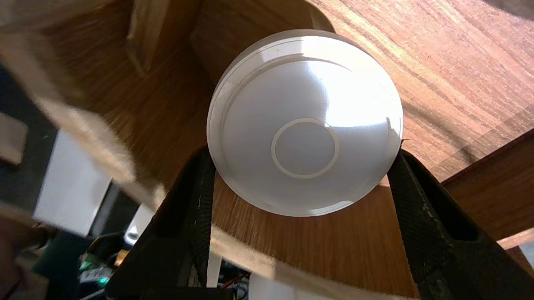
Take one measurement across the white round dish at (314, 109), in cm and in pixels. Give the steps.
True span ≈ 7.0 cm
Edges: (247, 201), (359, 49)
Apparent span = √((359 − 247)² + (201 − 49)²) = 189 px
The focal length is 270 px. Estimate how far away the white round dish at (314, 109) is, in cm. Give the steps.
Depth = focal length × true span ÷ apparent span = 270 × 7.0 ÷ 189 = 10.0 cm
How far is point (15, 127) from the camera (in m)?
0.245
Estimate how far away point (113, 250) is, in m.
0.338
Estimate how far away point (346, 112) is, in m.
0.091
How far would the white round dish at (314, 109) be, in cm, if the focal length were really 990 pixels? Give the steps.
Depth = focal length × true span ÷ apparent span = 990 × 7.0 ÷ 189 = 36.7 cm
